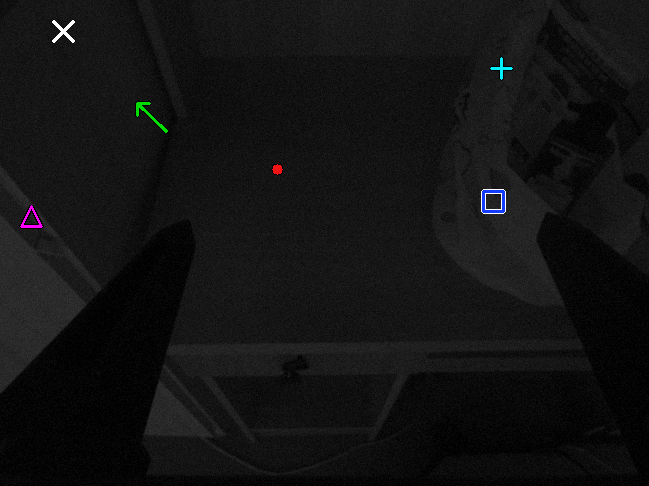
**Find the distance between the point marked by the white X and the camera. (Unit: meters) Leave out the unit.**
0.356

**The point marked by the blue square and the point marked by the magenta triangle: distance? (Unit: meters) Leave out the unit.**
0.386

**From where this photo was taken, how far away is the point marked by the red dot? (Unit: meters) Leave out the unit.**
0.534

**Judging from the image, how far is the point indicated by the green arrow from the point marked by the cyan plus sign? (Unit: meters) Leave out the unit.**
0.385

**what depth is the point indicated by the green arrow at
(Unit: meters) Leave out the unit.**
0.487

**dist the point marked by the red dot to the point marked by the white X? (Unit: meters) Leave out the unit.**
0.249

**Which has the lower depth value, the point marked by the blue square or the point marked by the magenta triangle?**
point marked by the magenta triangle

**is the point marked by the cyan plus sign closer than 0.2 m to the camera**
No.

